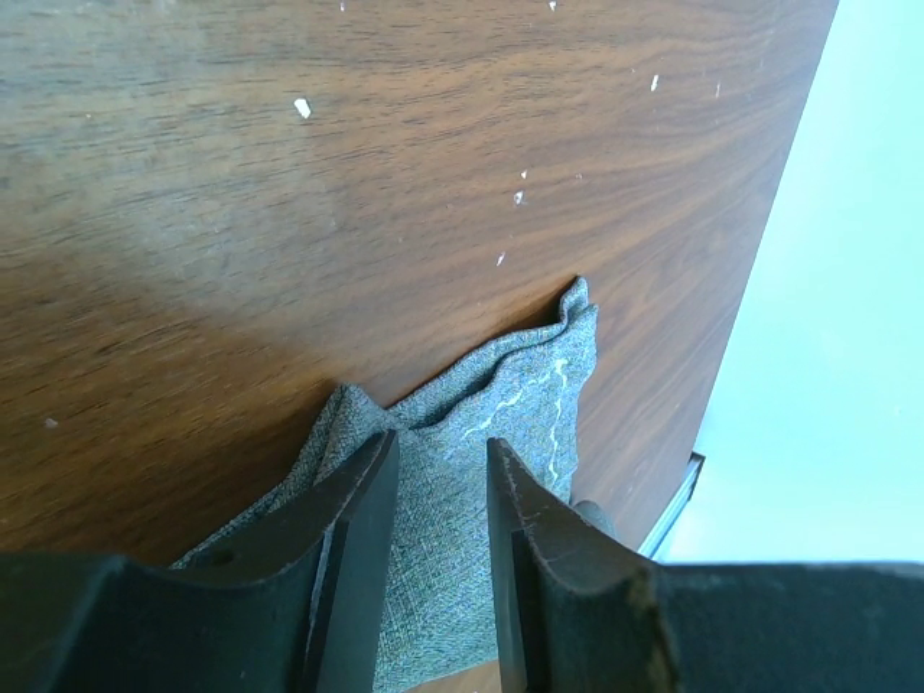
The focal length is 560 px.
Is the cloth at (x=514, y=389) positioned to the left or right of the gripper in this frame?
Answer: right
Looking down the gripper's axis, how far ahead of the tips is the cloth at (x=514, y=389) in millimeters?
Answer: 47 mm
